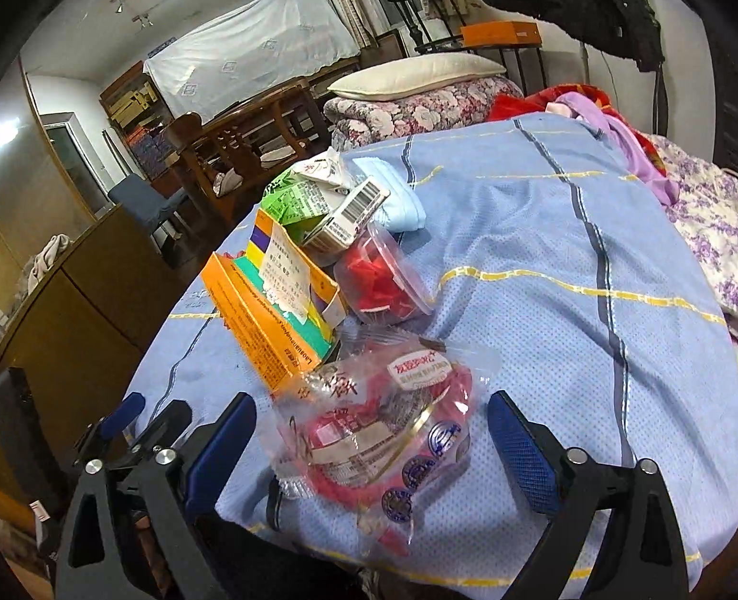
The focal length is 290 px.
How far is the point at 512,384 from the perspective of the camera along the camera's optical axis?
11.4 cm

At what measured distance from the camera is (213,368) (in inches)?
7.66

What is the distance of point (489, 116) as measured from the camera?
846 millimetres

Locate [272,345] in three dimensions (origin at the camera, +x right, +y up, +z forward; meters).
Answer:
(-0.051, -0.023, 0.148)

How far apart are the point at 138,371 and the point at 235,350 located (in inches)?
6.32

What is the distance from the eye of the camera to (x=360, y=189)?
0.15 m

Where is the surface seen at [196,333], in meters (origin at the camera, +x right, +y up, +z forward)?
(-0.160, -0.029, 0.238)

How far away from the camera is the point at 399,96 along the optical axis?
85.3cm

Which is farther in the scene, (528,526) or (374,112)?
(374,112)

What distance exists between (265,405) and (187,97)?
3234mm

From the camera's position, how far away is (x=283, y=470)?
0.12 metres

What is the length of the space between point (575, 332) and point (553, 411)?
43mm

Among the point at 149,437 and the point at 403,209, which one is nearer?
the point at 149,437

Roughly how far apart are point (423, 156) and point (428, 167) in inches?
1.93

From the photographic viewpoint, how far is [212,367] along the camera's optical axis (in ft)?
0.64

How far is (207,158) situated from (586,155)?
5.082 feet

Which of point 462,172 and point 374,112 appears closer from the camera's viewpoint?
point 462,172

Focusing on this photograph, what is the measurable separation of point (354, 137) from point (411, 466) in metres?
1.03

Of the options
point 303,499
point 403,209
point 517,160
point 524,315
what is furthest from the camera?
point 517,160

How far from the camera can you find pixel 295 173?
0.21m

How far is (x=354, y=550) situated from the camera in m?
0.09

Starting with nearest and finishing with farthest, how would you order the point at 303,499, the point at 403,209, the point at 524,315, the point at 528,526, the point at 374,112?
1. the point at 528,526
2. the point at 303,499
3. the point at 524,315
4. the point at 403,209
5. the point at 374,112

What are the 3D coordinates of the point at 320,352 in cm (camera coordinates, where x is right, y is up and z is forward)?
(-2.6, -2.7, 15.1)
